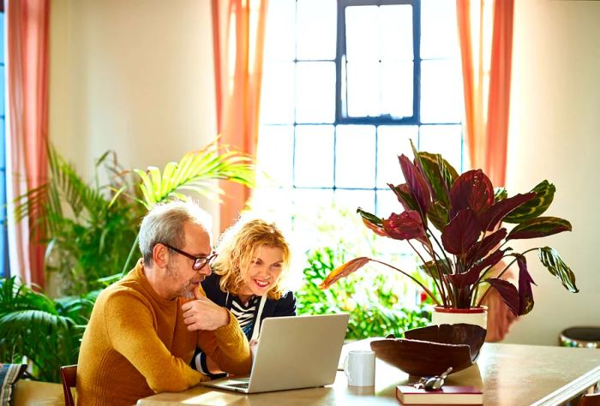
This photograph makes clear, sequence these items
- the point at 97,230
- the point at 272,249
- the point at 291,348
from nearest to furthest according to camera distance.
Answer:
the point at 291,348, the point at 272,249, the point at 97,230

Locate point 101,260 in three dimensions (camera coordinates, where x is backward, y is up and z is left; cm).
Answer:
(-637, -40, 137)

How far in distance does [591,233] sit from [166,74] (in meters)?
3.30

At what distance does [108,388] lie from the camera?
3008 mm

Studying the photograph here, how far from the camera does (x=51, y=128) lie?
6.98 metres

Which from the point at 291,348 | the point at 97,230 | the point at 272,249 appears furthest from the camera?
the point at 97,230

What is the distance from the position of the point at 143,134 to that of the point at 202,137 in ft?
1.58

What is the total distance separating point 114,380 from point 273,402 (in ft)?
2.19

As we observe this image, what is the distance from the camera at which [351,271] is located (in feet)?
13.3

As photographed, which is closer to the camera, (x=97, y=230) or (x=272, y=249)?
(x=272, y=249)

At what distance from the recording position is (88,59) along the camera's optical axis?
7156 mm

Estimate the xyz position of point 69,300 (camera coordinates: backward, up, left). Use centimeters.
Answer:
(-573, -61, 143)

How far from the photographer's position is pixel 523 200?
360 centimetres

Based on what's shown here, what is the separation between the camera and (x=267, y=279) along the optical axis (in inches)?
147

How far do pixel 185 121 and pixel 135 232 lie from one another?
1.03 metres

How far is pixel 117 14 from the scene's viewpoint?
7.09 meters

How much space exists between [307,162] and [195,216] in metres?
3.86

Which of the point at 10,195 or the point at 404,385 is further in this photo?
the point at 10,195

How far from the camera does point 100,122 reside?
7109mm

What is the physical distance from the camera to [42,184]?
21.6ft

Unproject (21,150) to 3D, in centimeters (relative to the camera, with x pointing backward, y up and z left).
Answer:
(-646, 37, 195)

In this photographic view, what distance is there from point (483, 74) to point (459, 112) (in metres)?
0.46

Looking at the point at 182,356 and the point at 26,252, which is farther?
the point at 26,252
